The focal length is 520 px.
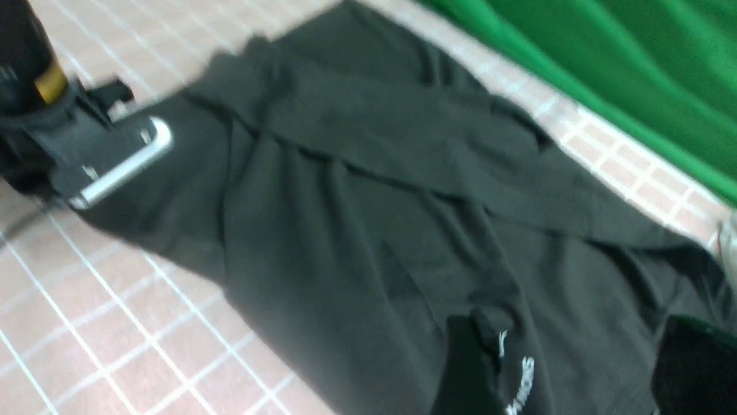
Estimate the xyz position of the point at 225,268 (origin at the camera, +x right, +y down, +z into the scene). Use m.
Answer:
(-0.133, 0.045, 0.455)

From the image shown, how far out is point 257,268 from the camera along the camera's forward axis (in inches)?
18.11

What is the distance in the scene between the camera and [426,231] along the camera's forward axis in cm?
51.2

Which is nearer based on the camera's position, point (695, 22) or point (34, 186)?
point (34, 186)

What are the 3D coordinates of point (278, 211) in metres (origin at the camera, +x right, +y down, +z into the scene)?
(-0.096, -0.005, 0.499)

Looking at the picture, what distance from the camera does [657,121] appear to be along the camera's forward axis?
62.5 cm

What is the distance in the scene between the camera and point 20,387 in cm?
37.6

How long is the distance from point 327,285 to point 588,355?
0.237 meters

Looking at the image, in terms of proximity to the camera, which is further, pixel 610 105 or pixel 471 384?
pixel 610 105

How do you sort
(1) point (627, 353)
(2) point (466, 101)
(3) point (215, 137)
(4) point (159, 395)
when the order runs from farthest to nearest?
1. (2) point (466, 101)
2. (3) point (215, 137)
3. (1) point (627, 353)
4. (4) point (159, 395)

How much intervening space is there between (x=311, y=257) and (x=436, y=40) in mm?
386

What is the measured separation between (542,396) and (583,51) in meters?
0.426

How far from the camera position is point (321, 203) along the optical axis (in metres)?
0.512

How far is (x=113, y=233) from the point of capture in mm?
460

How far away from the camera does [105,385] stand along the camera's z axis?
1.264ft

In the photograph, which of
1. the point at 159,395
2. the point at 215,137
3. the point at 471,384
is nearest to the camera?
the point at 471,384

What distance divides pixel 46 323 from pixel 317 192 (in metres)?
0.251

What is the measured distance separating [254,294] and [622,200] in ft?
1.330

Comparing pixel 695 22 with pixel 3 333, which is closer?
pixel 3 333

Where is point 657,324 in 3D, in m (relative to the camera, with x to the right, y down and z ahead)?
(0.261, 0.100, 0.492)

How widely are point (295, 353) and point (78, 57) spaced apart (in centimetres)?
42.6

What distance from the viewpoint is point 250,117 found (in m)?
0.566

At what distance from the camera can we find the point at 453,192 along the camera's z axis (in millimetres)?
538
